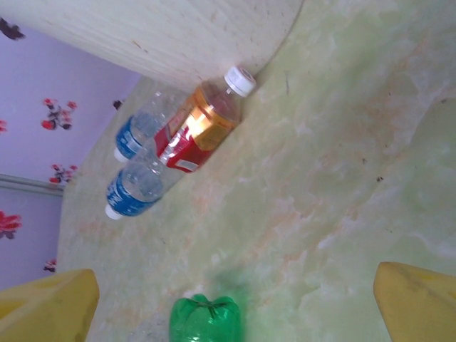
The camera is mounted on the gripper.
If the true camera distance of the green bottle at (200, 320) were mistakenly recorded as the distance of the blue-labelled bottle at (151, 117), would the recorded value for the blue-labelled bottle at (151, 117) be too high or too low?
Too low.

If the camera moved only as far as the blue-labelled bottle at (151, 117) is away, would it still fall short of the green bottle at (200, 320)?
No.

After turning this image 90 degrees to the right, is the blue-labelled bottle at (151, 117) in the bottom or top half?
Top.

